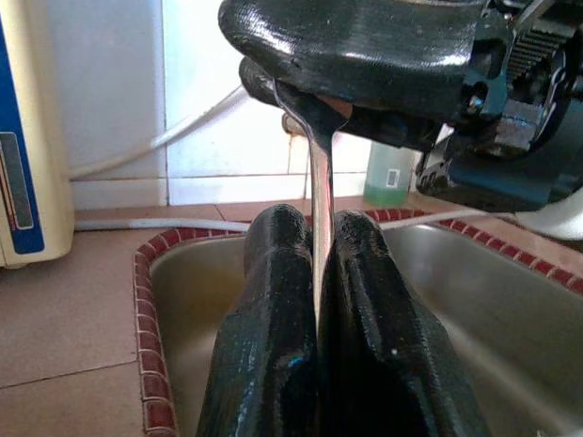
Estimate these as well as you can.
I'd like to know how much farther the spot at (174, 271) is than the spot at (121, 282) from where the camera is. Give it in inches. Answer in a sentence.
The distance from the camera to the spot at (174, 271) exceeds that to the spot at (121, 282) by 3.0 inches.
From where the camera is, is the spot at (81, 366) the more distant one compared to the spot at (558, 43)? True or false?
true
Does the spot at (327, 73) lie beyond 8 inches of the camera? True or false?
false
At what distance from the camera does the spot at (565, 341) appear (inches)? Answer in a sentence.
The picture puts the spot at (565, 341) at a depth of 15.6 inches.
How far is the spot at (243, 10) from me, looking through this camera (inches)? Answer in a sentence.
The spot at (243, 10) is at a depth of 3.5 inches.
